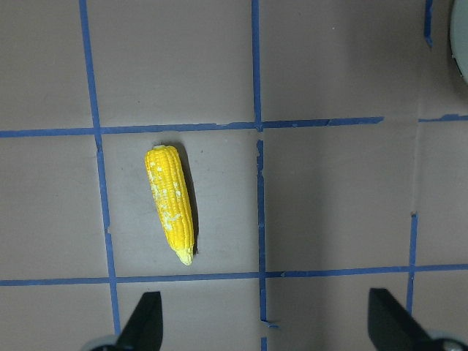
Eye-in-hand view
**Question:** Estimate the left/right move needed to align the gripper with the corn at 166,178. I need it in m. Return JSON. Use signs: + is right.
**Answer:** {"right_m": -0.110}

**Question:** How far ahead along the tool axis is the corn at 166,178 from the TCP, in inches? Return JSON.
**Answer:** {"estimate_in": 12.1}

